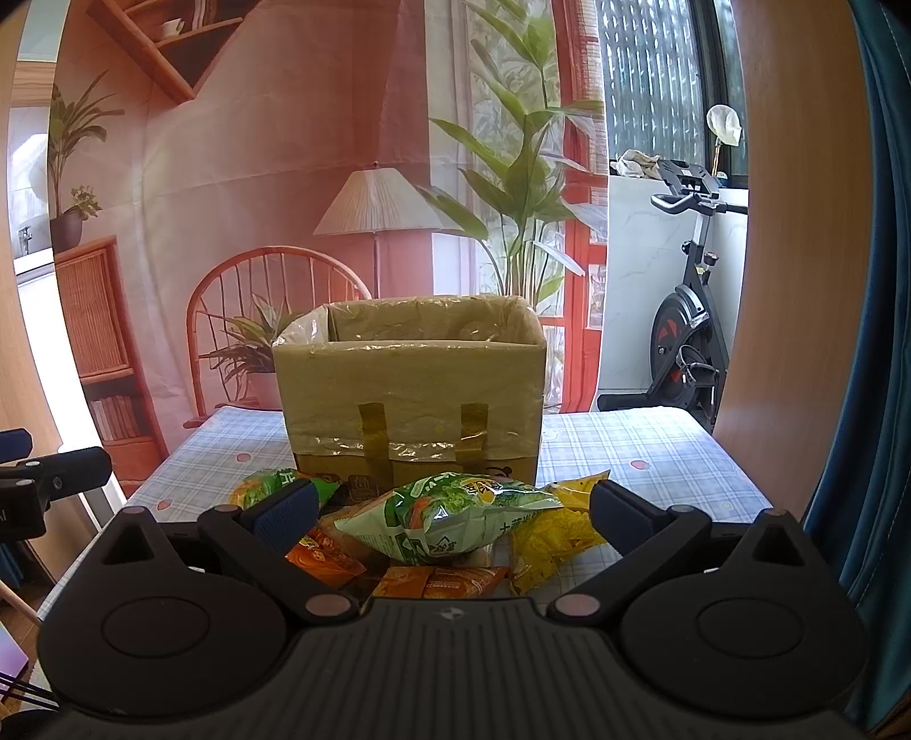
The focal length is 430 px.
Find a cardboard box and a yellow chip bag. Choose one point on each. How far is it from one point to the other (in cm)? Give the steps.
Cardboard box: pixel (397, 391), depth ≈ 44.6 cm
Yellow chip bag: pixel (555, 535), depth ≈ 37.7 cm
Offset across the image ≈ 20.7 cm
Depth offset = 44.6 - 37.7 = 6.9 cm
Distance = sqrt(offset across the image^2 + depth offset^2) = sqrt(20.7^2 + 6.9^2) = 21.8 cm
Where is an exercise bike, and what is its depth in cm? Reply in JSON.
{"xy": [688, 350], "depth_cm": 107.9}
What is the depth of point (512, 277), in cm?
83.3
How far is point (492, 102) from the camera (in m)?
0.69
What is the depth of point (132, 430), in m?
0.76
